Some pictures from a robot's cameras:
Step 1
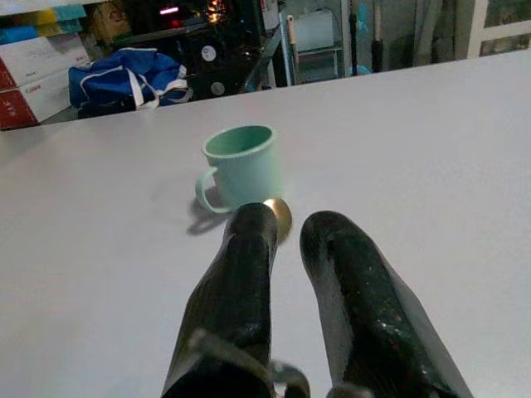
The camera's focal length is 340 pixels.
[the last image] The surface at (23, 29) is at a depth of nine hundred fifty-six millimetres.
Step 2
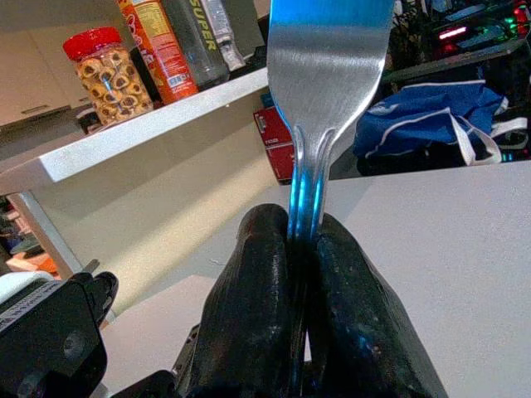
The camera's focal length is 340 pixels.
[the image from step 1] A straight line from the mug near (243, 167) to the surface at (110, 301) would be one hundred seventy-two millimetres long.
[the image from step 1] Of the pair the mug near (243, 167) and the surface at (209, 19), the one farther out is the surface at (209, 19).
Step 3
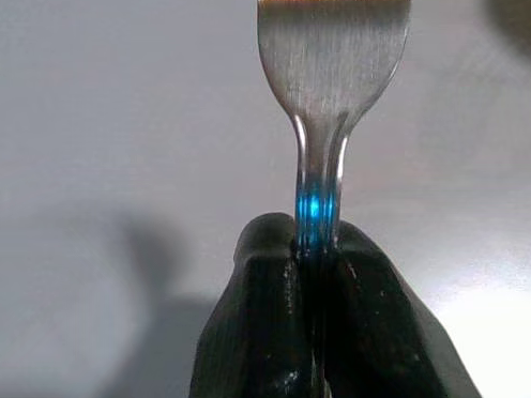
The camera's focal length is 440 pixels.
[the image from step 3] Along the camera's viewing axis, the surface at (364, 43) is ninety-one millimetres out.
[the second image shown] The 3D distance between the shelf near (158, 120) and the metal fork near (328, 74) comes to four hundred thirty-four millimetres.
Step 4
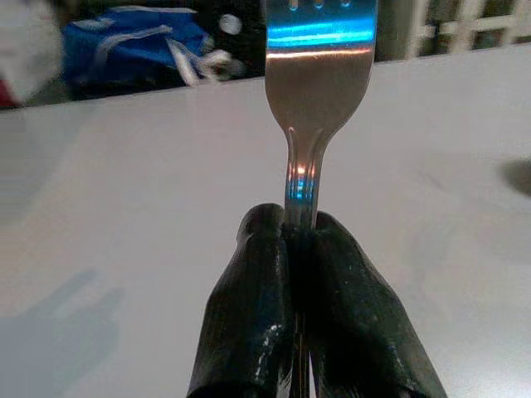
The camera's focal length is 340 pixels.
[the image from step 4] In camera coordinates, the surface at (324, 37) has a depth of ninety-four millimetres.
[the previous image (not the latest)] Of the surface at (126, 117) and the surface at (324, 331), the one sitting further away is the surface at (126, 117).
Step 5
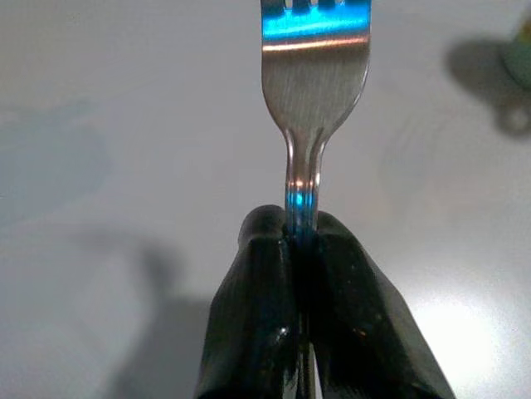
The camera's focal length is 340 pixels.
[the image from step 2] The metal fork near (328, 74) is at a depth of ninety-four millimetres.
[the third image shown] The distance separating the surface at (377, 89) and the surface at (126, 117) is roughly one hundred seven millimetres.
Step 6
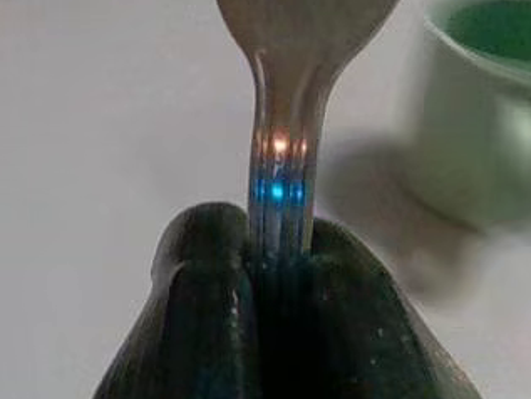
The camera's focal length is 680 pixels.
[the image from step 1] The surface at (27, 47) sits nine hundred sixty-three millimetres from the camera.
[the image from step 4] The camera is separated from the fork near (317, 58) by ninety-five millimetres.
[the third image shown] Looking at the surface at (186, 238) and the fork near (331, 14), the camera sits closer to the fork near (331, 14).
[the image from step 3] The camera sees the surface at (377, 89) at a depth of ninety-one millimetres.
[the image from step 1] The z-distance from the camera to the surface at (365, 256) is seventy-one millimetres.
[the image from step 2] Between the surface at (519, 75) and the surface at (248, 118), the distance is six hundred eighty-six millimetres.
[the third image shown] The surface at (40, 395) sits one hundred twenty-one millimetres from the camera.
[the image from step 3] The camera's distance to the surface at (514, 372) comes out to one hundred twenty-six millimetres.
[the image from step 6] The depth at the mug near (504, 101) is two hundred fifty-six millimetres.
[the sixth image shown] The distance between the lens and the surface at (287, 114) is ninety-one millimetres.
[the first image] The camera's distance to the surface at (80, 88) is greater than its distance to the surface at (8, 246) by five hundred thirty-five millimetres.
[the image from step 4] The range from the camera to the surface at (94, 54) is six hundred seventy-one millimetres.
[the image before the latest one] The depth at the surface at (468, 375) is one hundred twenty-six millimetres.
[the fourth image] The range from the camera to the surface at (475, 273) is two hundred thirty-eight millimetres.
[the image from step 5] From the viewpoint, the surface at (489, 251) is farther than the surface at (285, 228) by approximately seventy millimetres.
